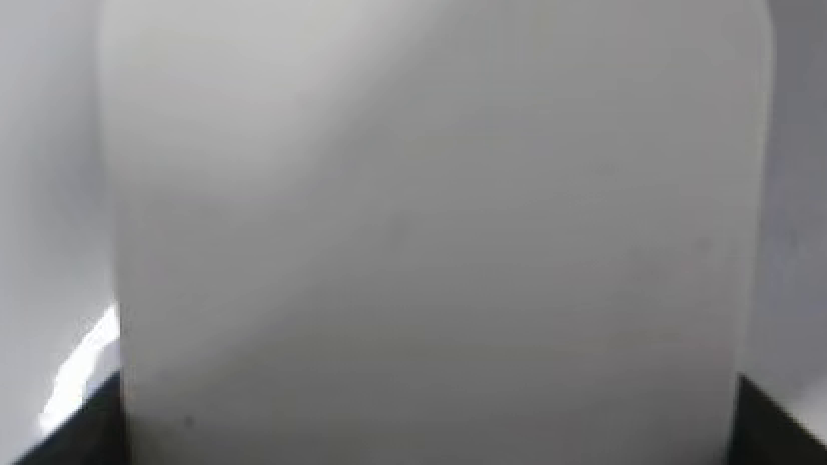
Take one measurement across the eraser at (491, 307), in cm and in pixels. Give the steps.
True size ≈ 6.0 cm
Opposite edges: (119, 307), (745, 307)
Size in the image = 745 - 119 = 626 px
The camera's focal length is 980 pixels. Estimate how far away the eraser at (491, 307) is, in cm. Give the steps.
Distance from the camera = focal length * true size / size in the image = 980 * 6.0 / 626 = 9.4 cm
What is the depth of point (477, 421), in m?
0.097
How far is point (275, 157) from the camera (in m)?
0.091
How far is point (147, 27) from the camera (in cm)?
8.8
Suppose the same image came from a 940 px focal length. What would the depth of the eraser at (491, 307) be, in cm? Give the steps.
Distance from the camera = focal length * true size / size in the image = 940 * 6.0 / 626 = 9.0 cm
